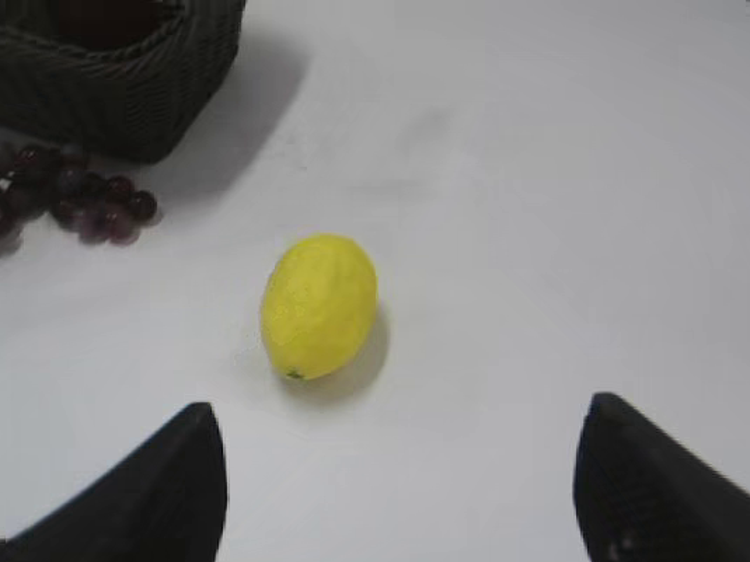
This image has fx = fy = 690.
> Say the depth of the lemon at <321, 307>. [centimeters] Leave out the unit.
32.6
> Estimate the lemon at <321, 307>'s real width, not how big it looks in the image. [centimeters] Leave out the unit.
5.8
